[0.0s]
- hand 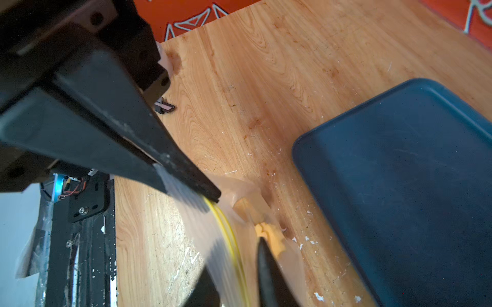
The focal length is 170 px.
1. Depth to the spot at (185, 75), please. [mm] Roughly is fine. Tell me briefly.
398 millimetres from the camera.
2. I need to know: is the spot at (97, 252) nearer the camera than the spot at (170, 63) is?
Yes
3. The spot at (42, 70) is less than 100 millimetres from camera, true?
Yes
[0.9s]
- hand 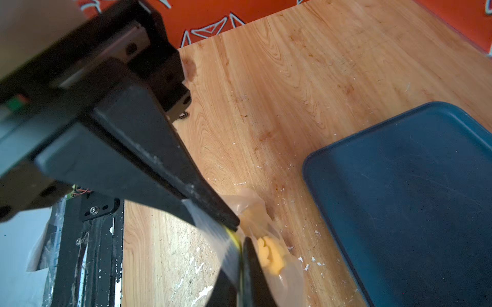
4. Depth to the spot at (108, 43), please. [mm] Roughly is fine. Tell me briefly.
Maybe 78 millimetres.
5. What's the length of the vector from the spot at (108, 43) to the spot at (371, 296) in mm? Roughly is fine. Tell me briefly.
Best guess: 333 millimetres.
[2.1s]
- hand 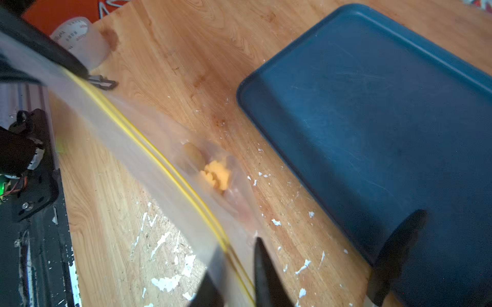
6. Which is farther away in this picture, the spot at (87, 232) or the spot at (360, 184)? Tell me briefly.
The spot at (87, 232) is farther.
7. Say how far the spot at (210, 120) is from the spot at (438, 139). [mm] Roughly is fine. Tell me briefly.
307 millimetres
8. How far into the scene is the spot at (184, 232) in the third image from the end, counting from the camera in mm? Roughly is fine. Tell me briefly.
About 270 millimetres.
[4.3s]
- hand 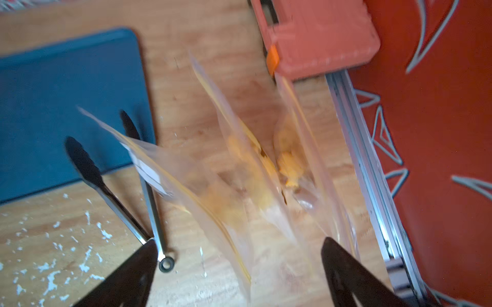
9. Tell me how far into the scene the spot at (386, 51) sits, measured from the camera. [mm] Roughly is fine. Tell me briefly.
300 millimetres from the camera.
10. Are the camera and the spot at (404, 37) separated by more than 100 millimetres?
Yes
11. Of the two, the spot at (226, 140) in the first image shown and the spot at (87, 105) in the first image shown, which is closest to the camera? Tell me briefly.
That would be the spot at (87, 105) in the first image shown.
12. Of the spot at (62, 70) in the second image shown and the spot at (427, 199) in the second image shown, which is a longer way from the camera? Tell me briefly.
The spot at (427, 199) in the second image shown.
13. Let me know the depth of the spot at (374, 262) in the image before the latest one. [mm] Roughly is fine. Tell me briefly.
189 millimetres from the camera.
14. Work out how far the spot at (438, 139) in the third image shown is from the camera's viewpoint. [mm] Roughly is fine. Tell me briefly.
About 215 millimetres.
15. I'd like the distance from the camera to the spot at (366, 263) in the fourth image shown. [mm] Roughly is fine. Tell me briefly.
About 285 millimetres.
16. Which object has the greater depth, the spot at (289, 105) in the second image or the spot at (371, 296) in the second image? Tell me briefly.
The spot at (289, 105) in the second image is farther.
